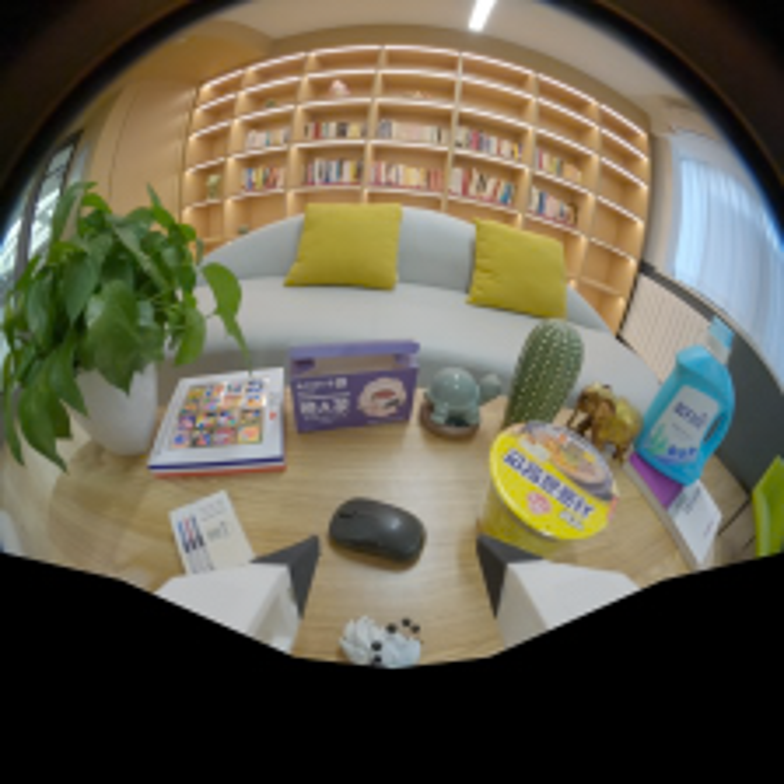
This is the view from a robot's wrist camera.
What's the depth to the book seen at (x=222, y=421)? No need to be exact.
36 cm
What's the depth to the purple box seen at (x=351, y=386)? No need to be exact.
37 cm
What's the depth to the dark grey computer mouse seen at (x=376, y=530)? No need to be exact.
26 cm
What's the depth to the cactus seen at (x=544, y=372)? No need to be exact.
34 cm
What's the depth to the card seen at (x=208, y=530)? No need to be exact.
24 cm
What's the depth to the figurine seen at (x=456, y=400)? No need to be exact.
39 cm
